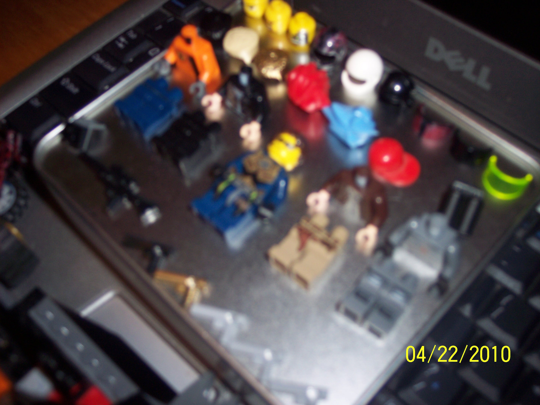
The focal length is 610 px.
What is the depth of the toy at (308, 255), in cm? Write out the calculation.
Endpoints: (327, 216), (284, 272)
Real size: about 2.3 cm
Size in the image = sqrt((327 - 284)^2 + (272 - 216)^2) = 71 px
Depth = focal length * real size / size in the image = 610 * 2.3 / 71 = 19.8 cm
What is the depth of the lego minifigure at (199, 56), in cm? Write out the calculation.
Endpoints: (185, 25), (185, 92)
Real size: about 2.6 cm
Size in the image = 92 - 25 = 67 px
Depth = focal length * real size / size in the image = 610 * 2.6 / 67 = 23.7 cm
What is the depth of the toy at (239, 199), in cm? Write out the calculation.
Endpoints: (212, 225), (276, 162)
Real size: about 2.9 cm
Size in the image = sqrt((276 - 212)^2 + (225 - 162)^2) = 90 px
Depth = focal length * real size / size in the image = 610 * 2.9 / 90 = 19.7 cm
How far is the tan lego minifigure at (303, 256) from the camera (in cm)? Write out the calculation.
Endpoints: (326, 215), (283, 272)
Real size: about 2.3 cm
Size in the image = sqrt((326 - 283)^2 + (272 - 215)^2) = 71 px
Depth = focal length * real size / size in the image = 610 * 2.3 / 71 = 19.8 cm
